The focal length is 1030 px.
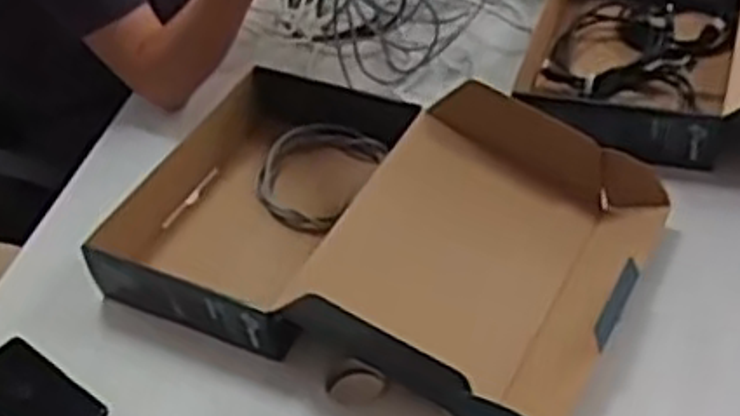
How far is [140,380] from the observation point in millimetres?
1005

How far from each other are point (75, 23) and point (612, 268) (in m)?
0.681

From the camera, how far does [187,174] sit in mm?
1151

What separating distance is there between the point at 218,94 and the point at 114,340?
1.223ft

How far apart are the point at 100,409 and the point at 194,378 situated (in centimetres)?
9.3

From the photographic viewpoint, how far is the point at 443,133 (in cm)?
110.2

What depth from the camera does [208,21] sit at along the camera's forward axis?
1133 mm

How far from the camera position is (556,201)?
109.6 centimetres

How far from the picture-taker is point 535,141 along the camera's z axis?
1.086 metres

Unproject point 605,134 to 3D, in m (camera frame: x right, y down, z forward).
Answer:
(0.256, -0.079, 1.114)

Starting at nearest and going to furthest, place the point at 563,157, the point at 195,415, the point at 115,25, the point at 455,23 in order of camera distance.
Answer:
the point at 195,415
the point at 563,157
the point at 115,25
the point at 455,23

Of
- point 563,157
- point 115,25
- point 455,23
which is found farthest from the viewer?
point 455,23

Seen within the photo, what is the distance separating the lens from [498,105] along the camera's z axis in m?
1.081

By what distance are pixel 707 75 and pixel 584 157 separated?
0.245m

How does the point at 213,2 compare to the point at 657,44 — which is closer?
the point at 213,2

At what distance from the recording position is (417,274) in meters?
1.105

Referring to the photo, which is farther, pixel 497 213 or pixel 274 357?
pixel 497 213

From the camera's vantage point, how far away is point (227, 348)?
102.2 centimetres

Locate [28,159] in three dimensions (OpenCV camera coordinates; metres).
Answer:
(-0.464, -0.066, 1.406)

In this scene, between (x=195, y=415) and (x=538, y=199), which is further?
(x=538, y=199)

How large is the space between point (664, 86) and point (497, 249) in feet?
1.015

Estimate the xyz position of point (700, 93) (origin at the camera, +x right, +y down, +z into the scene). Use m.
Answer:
(0.393, -0.136, 1.217)

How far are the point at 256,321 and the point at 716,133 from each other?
1.711 feet
